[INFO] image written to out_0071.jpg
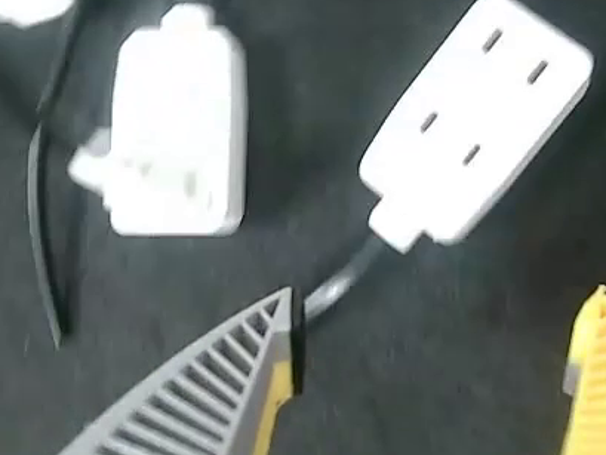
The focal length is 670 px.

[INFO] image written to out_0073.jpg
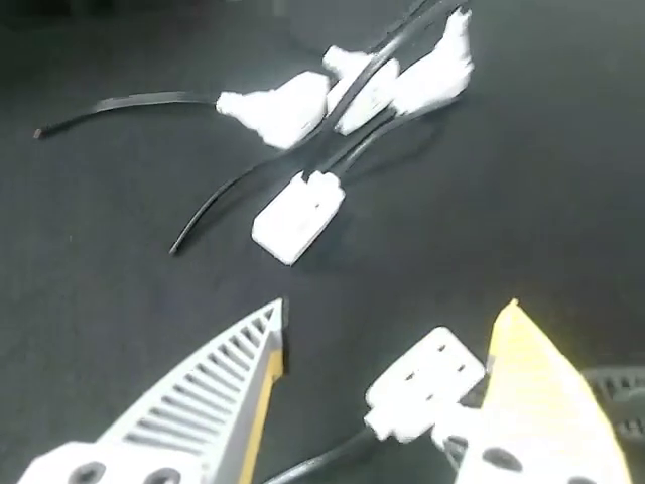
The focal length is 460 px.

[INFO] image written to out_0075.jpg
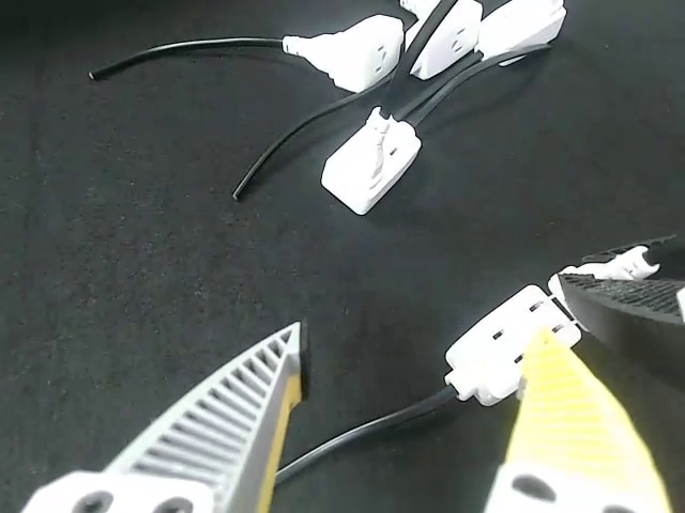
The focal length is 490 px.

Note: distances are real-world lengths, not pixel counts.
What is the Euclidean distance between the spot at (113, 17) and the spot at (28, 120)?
About 9.3cm.
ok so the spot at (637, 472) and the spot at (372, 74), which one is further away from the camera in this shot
The spot at (372, 74).
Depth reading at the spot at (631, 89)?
About 29.0cm.
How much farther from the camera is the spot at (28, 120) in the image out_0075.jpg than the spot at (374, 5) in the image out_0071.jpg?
10.5cm.
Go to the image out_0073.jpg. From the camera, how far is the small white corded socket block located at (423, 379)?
About 20.7cm.
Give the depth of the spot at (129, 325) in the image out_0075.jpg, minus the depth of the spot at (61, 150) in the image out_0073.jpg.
-6.9cm.
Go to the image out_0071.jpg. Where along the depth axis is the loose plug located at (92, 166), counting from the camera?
About 13.4cm.
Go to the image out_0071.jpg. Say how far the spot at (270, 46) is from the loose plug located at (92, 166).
About 6.8cm.
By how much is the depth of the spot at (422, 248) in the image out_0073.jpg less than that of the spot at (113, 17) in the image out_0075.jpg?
5.5cm.
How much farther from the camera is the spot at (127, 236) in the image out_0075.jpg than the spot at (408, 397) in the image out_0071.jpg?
7.3cm.
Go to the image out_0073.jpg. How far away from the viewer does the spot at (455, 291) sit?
About 25.0cm.
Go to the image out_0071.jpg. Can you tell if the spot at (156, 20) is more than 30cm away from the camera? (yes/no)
No.
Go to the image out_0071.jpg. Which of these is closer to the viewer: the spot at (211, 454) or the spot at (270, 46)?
The spot at (211, 454).
